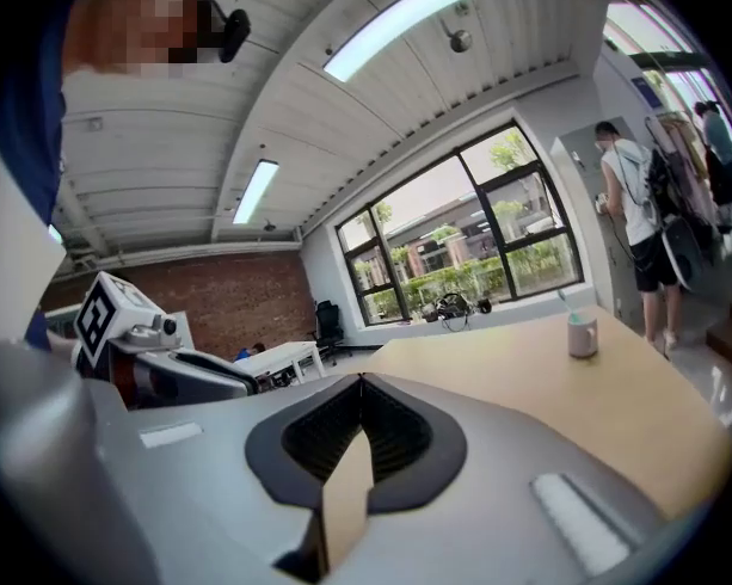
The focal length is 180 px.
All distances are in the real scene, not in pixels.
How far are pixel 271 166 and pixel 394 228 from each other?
1.989m

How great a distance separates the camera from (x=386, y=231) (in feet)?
9.507

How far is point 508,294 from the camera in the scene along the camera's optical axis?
1.975m

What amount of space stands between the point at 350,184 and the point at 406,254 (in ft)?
4.827

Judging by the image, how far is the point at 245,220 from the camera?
2.016 meters

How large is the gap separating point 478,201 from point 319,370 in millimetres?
2733

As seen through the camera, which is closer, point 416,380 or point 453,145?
point 416,380

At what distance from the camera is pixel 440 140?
5.719 feet

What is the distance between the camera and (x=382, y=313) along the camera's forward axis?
330.0cm

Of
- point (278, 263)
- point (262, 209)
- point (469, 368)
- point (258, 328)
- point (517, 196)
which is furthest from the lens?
point (278, 263)

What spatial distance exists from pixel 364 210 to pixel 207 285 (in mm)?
3049

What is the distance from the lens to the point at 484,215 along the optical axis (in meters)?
1.958

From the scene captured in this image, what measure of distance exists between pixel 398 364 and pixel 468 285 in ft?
6.874

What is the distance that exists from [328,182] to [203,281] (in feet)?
8.653

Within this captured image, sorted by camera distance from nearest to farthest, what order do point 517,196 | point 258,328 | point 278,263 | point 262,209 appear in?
1. point 517,196
2. point 262,209
3. point 258,328
4. point 278,263

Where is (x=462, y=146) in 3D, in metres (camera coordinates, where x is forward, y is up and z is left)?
(1.801, 1.951, -1.311)

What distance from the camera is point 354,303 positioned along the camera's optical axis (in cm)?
342.4

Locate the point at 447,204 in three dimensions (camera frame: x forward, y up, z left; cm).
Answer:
(222.2, 122.5, -114.6)

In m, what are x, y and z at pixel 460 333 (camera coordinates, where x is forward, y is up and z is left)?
(0.776, -0.196, -0.442)

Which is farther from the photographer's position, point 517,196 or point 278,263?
point 278,263

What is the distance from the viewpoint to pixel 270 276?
335.3 centimetres

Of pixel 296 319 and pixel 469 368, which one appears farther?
pixel 296 319

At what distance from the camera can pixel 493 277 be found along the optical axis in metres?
2.062
